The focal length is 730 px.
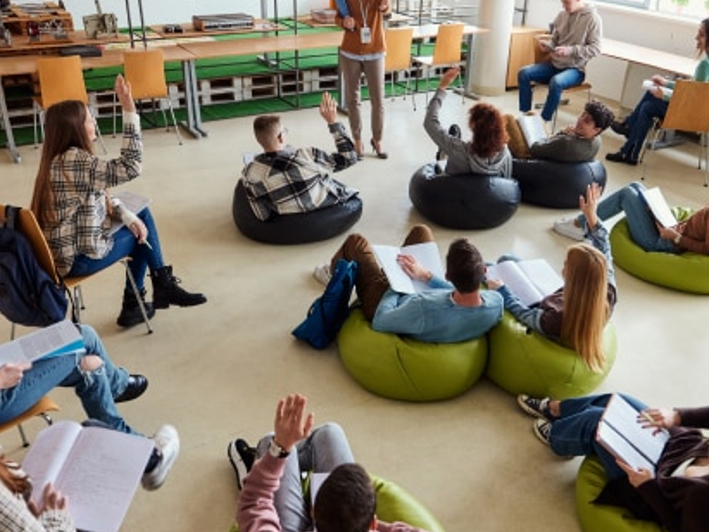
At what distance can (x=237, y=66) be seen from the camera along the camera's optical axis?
27.5 feet

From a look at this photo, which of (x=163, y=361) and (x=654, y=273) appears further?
(x=654, y=273)

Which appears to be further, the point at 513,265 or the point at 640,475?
the point at 513,265

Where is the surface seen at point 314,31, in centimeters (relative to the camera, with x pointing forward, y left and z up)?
(854, 44, 264)

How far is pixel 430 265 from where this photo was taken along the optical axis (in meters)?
3.69

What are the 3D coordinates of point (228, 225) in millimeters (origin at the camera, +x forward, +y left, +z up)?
(5250, 886, 279)

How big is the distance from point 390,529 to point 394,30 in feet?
19.4

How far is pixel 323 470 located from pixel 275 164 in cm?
253

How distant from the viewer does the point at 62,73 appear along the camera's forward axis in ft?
20.3

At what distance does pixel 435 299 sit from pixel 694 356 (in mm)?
1570

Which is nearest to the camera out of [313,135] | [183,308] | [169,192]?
[183,308]

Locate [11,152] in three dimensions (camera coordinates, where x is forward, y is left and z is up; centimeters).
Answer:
(639, 289, 94)

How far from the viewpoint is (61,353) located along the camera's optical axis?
2659 millimetres

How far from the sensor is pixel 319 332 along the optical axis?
3773 millimetres

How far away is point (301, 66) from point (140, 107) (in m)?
1.82

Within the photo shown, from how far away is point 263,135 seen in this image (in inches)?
175

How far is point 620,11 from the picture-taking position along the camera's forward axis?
8001 millimetres

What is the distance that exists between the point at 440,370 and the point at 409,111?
16.9ft

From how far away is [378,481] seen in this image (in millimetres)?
2569

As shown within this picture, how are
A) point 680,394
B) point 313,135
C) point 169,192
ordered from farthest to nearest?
point 313,135, point 169,192, point 680,394

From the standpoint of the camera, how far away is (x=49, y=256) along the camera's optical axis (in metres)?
3.26

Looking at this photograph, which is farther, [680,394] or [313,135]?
[313,135]

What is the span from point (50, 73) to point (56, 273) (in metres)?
3.45
